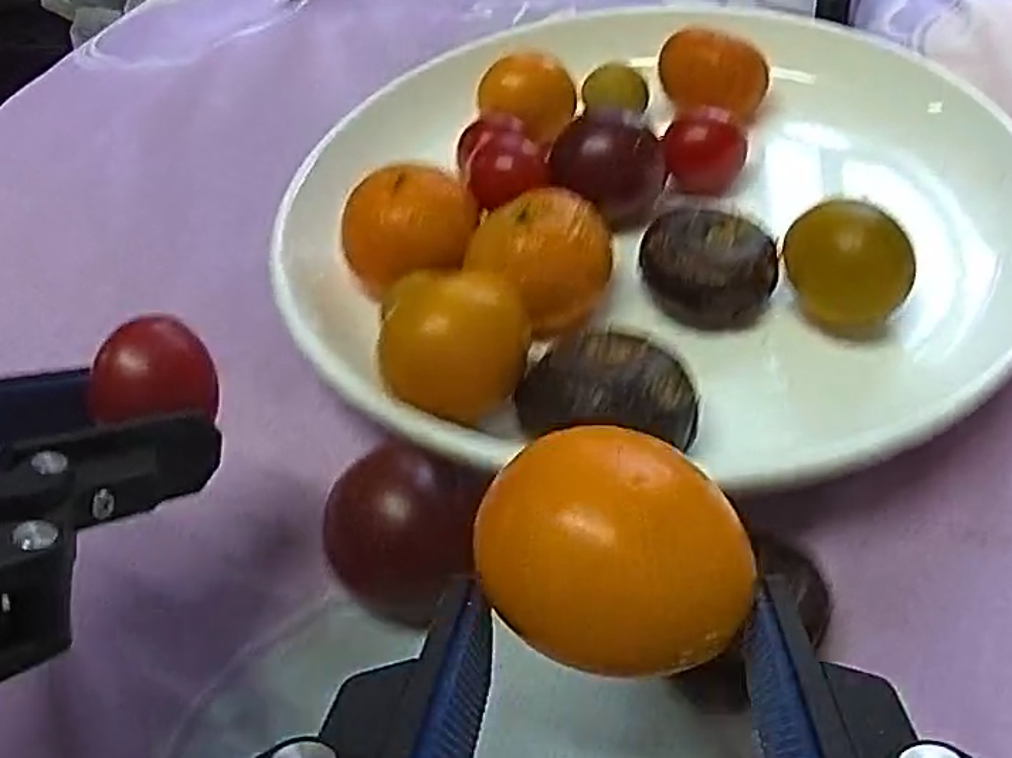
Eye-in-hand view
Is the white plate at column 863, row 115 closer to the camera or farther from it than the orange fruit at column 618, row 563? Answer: farther
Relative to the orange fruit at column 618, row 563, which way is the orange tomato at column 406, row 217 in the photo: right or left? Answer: left
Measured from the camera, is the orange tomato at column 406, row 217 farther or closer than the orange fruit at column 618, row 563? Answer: farther
